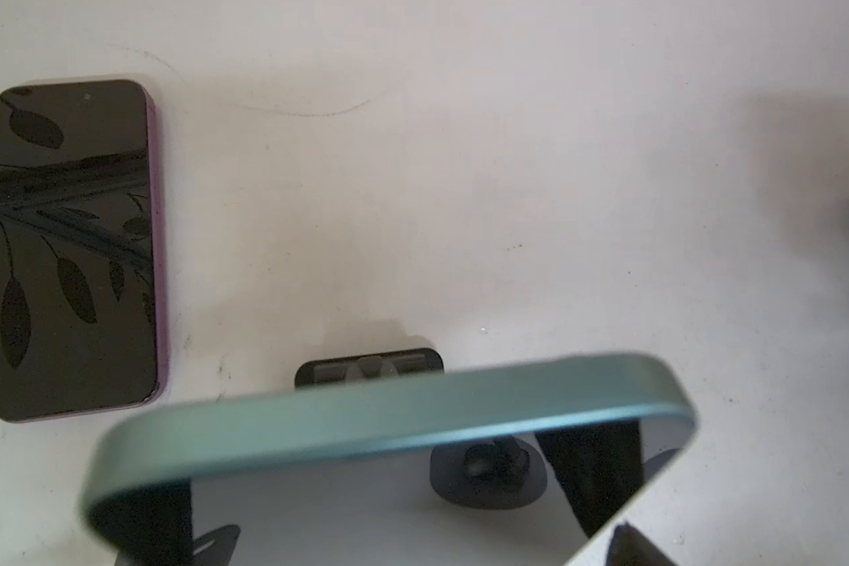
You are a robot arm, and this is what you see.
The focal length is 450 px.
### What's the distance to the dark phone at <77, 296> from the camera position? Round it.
20 centimetres

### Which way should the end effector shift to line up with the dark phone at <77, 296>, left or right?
left

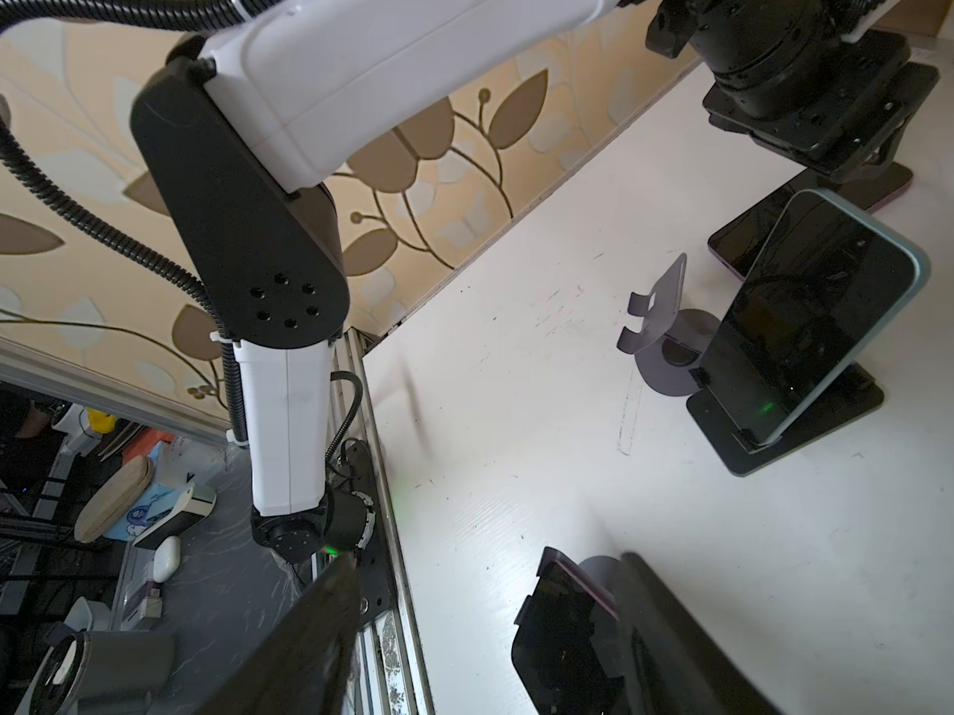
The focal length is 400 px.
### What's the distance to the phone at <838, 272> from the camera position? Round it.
20 centimetres

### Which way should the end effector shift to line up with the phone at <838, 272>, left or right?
right

